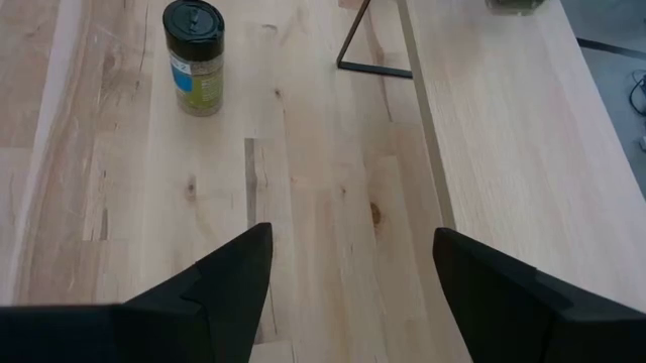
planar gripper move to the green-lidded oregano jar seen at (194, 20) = 108 millimeters left and 85 millimeters up.
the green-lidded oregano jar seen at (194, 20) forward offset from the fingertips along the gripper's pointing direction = 175 millimeters.
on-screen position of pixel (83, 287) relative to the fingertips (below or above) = Below.
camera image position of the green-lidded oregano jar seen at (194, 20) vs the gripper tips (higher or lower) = Higher.
